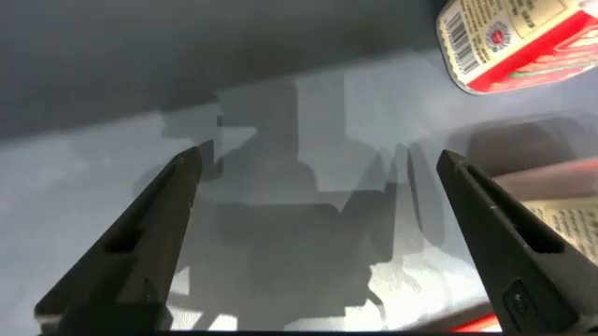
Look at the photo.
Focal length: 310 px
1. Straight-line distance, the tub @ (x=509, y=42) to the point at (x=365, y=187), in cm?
8.4
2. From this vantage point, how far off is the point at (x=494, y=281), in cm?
9.0
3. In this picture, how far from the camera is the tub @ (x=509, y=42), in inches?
4.8
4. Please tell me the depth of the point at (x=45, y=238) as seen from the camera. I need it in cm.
12.9
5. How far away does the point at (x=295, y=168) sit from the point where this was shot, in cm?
14.6
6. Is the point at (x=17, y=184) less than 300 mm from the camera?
Yes.
